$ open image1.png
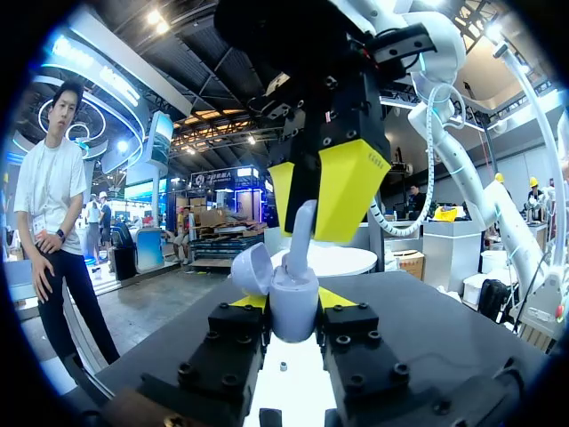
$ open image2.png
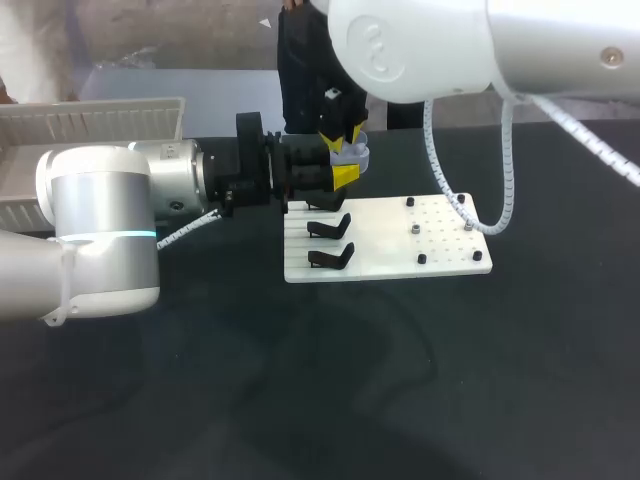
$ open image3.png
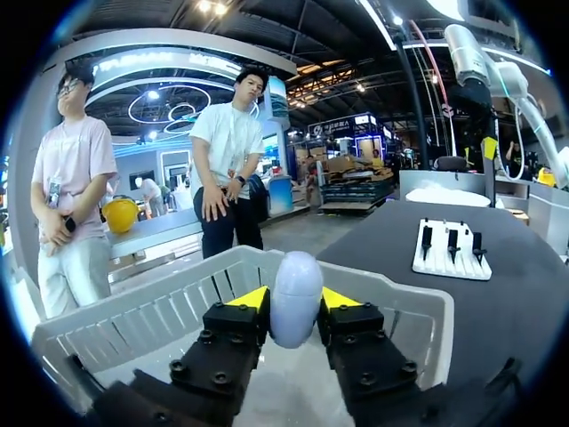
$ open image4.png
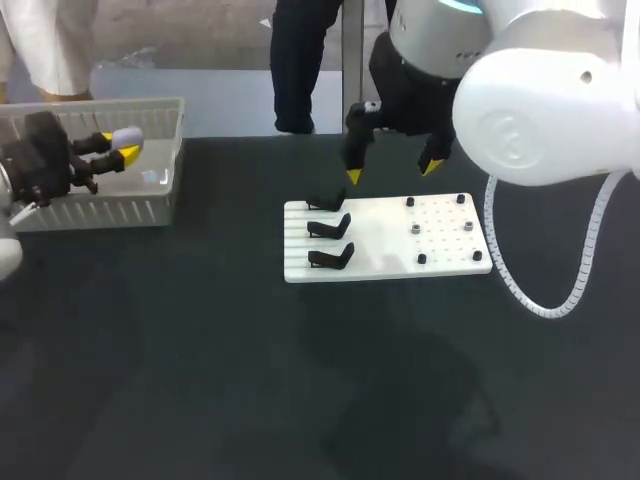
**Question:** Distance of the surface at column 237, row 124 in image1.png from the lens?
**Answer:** 536.2 centimetres

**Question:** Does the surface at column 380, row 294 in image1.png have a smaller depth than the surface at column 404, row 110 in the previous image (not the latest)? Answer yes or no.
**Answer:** Yes

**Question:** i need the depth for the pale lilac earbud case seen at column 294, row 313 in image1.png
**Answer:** 7.5 centimetres

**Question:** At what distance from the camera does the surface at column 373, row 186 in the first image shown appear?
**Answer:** 6.8 centimetres

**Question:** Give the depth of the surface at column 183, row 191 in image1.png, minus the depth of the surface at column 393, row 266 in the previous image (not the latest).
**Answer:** 501.6 centimetres

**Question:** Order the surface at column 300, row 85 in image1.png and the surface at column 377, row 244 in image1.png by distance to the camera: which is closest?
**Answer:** The surface at column 300, row 85 in image1.png

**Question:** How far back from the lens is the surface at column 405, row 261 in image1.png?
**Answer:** 180.7 centimetres

